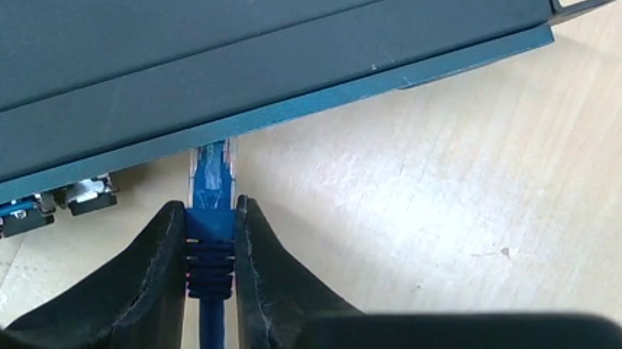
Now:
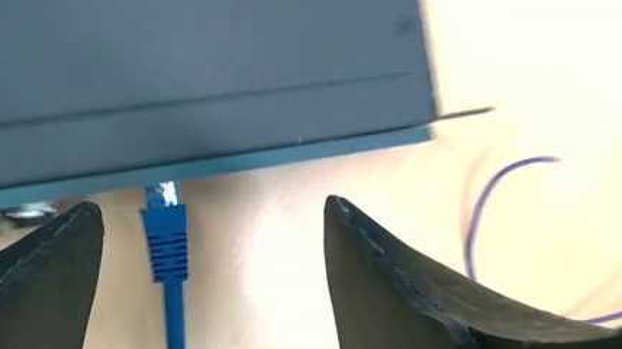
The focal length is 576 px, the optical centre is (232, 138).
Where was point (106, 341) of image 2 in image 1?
hidden
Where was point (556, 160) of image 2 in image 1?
out of view
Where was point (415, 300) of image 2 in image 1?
on the gripper
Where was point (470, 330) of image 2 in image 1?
on the gripper
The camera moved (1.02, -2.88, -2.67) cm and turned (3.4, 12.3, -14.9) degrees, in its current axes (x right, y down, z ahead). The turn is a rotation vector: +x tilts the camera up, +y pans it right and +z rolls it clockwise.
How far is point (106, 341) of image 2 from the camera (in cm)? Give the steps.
Same point in image 1: hidden, so can't triangulate
Depth by eye ~ 19.6 cm
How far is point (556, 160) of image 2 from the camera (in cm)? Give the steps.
Same point in image 1: out of view, so can't triangulate
Depth by eye ~ 23.8 cm
